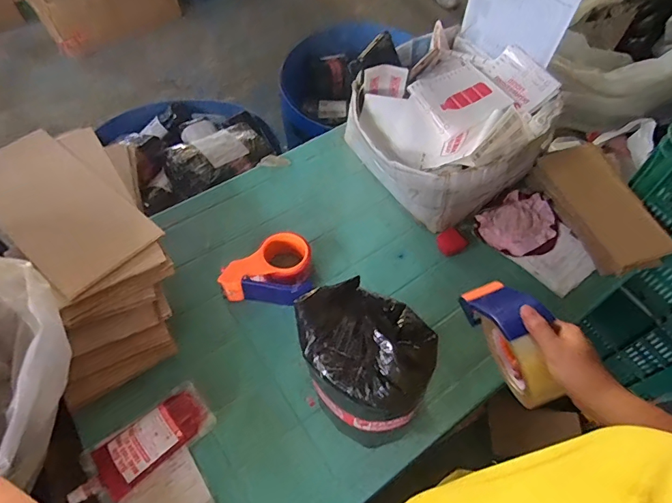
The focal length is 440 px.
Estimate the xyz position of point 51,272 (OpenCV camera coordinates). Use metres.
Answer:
(-0.396, 0.028, 0.629)

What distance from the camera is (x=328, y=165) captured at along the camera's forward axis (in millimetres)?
935

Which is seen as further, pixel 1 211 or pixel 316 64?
pixel 316 64

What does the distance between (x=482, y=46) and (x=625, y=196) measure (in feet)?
1.400

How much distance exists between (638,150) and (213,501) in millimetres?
1085

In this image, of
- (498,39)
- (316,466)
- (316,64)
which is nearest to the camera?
(316,466)

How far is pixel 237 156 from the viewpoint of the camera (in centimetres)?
111.6

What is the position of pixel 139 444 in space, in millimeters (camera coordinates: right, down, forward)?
(-263, 259, 609)

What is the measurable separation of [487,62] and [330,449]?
2.529ft

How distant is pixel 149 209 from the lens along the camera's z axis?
3.761 ft

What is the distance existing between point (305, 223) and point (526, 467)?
0.665 m

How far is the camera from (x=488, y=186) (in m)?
0.775

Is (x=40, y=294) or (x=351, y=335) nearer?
(x=351, y=335)

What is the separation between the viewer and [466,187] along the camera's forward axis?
756mm

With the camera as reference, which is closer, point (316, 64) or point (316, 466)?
point (316, 466)

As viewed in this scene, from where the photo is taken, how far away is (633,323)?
3.237 feet

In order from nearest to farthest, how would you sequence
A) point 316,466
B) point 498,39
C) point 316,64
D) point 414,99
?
point 316,466 → point 414,99 → point 498,39 → point 316,64

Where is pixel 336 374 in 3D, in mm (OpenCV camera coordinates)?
(1, 130, 471)

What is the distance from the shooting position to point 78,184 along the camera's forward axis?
715 mm

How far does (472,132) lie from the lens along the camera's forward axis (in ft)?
2.623

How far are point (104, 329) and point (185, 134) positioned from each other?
2.677 feet

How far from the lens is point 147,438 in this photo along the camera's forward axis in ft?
2.006

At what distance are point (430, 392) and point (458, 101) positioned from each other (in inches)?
20.82
